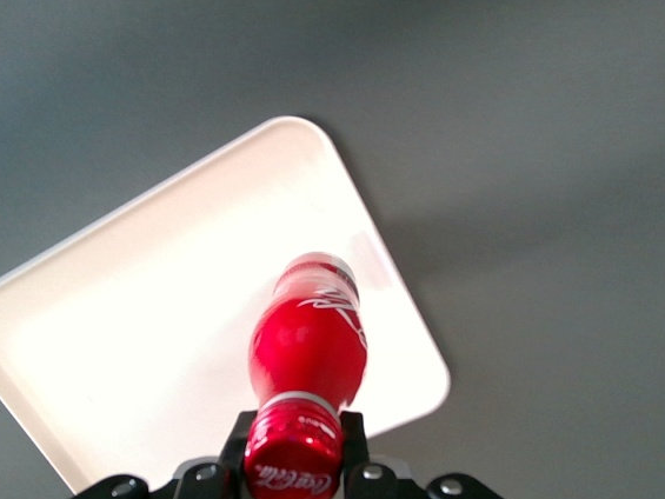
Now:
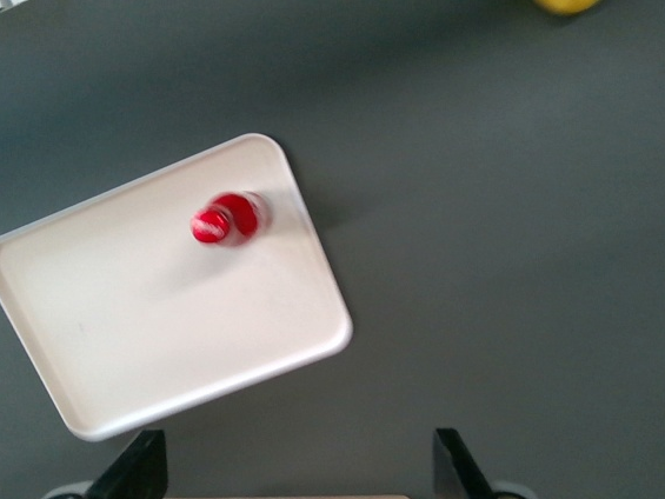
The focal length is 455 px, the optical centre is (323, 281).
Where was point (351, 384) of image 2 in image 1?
[451, 452]
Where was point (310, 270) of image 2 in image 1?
[384, 306]
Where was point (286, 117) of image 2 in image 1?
[332, 84]
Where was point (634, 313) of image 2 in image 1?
out of view
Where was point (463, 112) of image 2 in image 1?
[617, 41]
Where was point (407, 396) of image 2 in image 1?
[531, 463]
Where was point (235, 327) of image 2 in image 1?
hidden
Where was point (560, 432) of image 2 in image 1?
out of view
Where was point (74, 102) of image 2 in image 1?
[27, 101]
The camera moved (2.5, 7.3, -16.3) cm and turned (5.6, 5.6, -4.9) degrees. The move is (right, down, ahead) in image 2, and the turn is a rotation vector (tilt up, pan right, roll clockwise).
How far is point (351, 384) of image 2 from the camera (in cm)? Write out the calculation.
Same point in image 1: (451, 452)
Lens distortion: small
With the camera's turn undone = (451, 452) rotated by (-5.6, -5.6, 4.9) degrees = (391, 509)
Disparity in y = 509 - 384 = 125 px
Pixels from centre = 509 - 281 = 228 px
Depth = (focal length × move down - pixels from centre × move ahead) / disparity = (455 × 7.3 - 228 × (-16.3)) / 125 = (3321.5 - (-3716.4)) / 125 = 7037.9 / 125 = 56.3 cm
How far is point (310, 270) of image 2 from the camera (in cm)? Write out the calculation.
Same point in image 1: (384, 306)
Lens distortion: small
With the camera's turn undone = (384, 306) rotated by (-5.6, -5.6, 4.9) degrees = (335, 354)
Disparity in y = 354 - 270 = 84 px
Pixels from centre = 354 - 281 = 73 px
Depth = (focal length × move down - pixels from centre × move ahead) / disparity = (455 × 7.3 - 73 × (-16.3)) / 84 = (3321.5 - (-1189.9)) / 84 = 4511.4 / 84 = 53.7 cm
